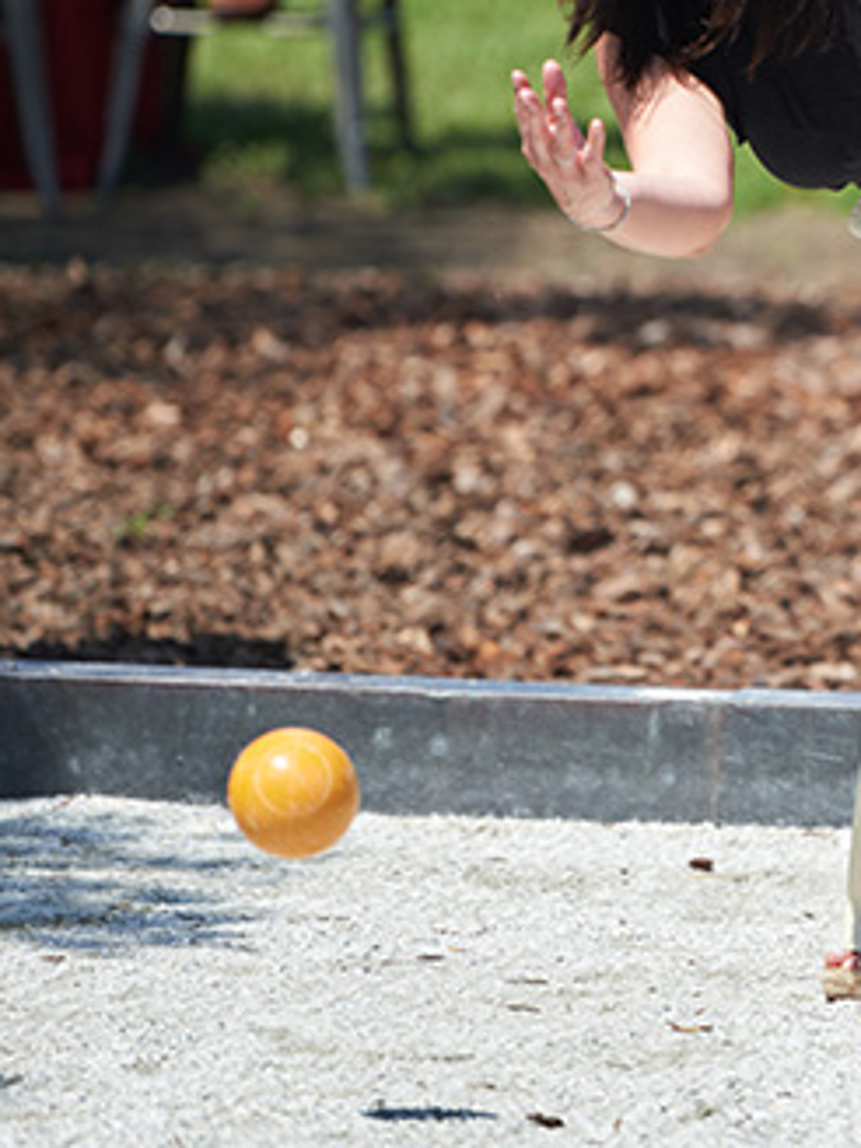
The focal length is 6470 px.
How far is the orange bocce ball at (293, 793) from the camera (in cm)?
864.1
